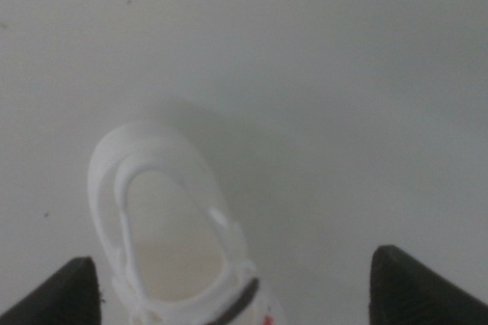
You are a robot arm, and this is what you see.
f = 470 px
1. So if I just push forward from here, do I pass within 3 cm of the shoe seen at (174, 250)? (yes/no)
No.
